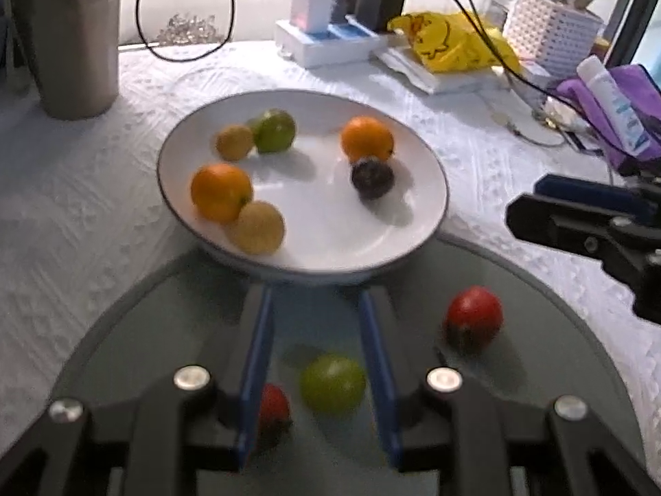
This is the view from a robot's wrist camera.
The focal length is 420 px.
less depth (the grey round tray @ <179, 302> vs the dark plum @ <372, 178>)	grey round tray
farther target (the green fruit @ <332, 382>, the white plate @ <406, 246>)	white plate
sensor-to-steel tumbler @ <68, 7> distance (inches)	9
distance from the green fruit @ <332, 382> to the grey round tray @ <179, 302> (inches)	4
